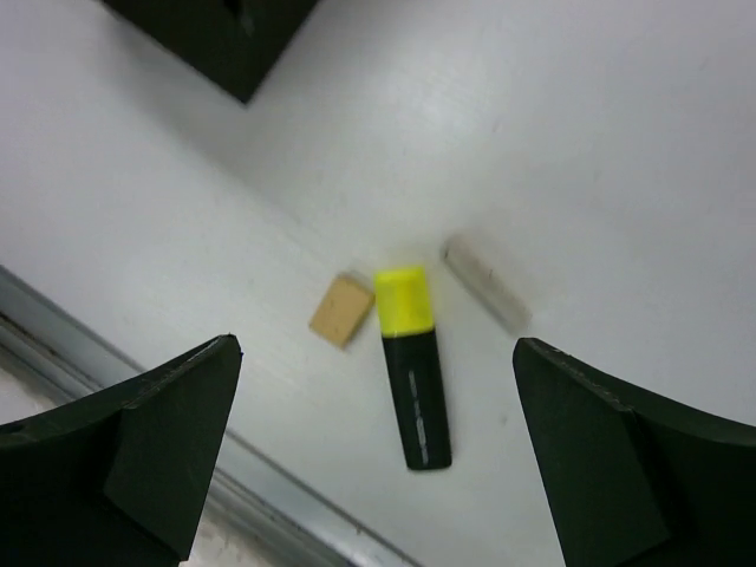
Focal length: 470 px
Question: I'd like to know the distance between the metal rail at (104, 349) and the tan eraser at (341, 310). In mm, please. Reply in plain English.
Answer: The metal rail at (104, 349) and the tan eraser at (341, 310) are 150mm apart.

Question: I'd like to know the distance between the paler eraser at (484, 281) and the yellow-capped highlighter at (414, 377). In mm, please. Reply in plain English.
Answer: The paler eraser at (484, 281) and the yellow-capped highlighter at (414, 377) are 58mm apart.

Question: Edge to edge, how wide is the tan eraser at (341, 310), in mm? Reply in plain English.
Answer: In reality, the tan eraser at (341, 310) is 24mm wide.

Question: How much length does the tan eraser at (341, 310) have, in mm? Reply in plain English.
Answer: Physically, the tan eraser at (341, 310) is about 35mm in length.

